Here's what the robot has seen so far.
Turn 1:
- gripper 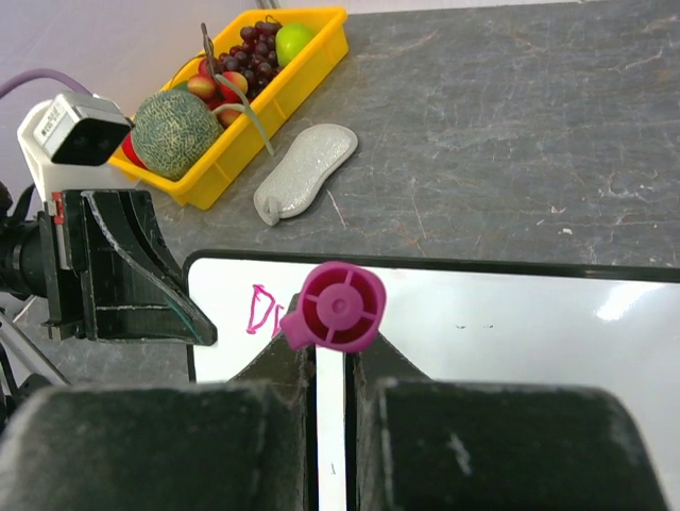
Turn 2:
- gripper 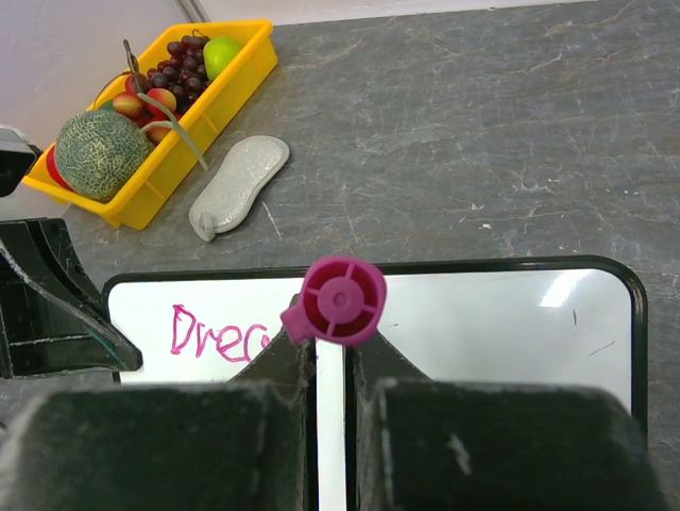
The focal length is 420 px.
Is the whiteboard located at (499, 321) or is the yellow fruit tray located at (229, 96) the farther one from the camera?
The yellow fruit tray is deeper.
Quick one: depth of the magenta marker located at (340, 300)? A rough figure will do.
Around 8cm.
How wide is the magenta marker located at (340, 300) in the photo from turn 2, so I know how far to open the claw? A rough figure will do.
About 2cm, judging by the image.
